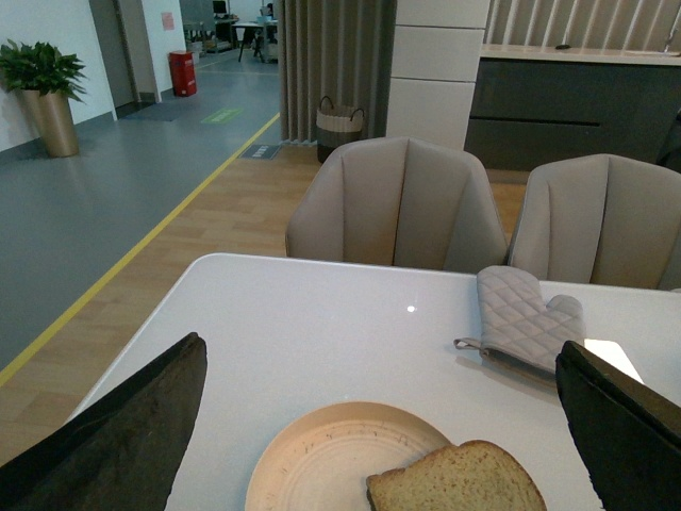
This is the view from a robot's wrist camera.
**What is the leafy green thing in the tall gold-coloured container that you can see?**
A potted plant

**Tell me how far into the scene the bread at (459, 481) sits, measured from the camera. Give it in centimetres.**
Approx. 38.7cm.

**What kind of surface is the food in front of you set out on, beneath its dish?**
It is set out on a smooth white table.

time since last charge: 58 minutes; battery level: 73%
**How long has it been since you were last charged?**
58 minutes

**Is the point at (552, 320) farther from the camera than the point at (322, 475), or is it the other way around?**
The point at (552, 320).

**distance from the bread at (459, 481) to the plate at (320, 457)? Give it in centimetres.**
Approx. 14.4cm.

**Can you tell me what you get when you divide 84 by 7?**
Dividing 84 by 7 gives 12.

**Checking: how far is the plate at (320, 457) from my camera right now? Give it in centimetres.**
Approx. 44.9cm.

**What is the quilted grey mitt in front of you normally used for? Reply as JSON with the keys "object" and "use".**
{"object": "oven mitt", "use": "protecting a hand when holding hot things"}

